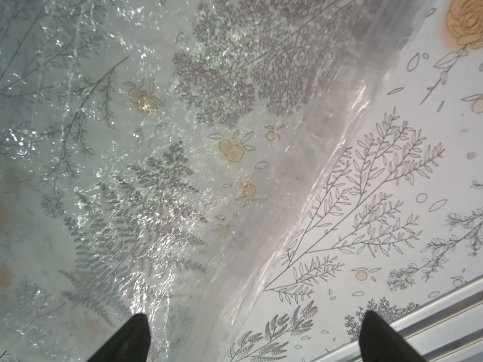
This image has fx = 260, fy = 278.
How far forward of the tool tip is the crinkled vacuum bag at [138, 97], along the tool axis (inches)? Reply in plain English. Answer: To be level with the crinkled vacuum bag, the gripper must still advance 3.7 inches.
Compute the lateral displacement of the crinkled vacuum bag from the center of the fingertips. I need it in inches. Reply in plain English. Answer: The horizontal offset in the image from the tool tip to the crinkled vacuum bag is 2.6 inches left.
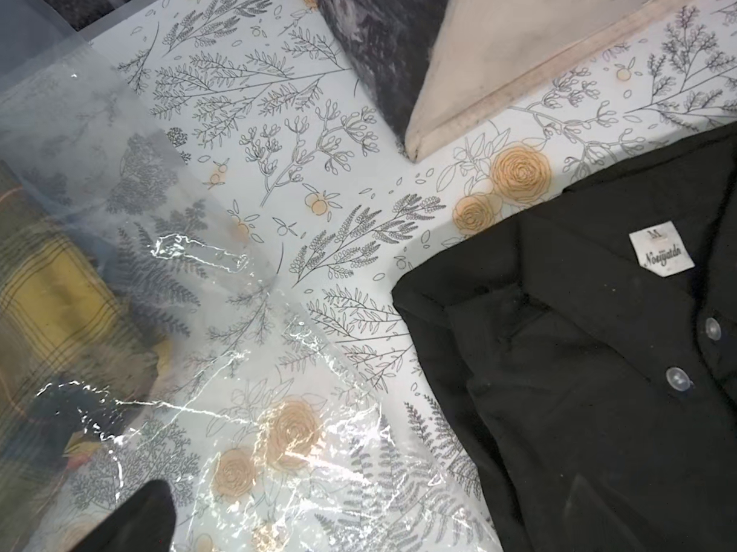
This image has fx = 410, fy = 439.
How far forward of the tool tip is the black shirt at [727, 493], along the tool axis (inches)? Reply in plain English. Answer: To be level with the black shirt, the gripper must still advance 2.8 inches.
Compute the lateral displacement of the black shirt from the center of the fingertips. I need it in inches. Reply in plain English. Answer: The horizontal offset in the image from the tool tip to the black shirt is 7.1 inches right.
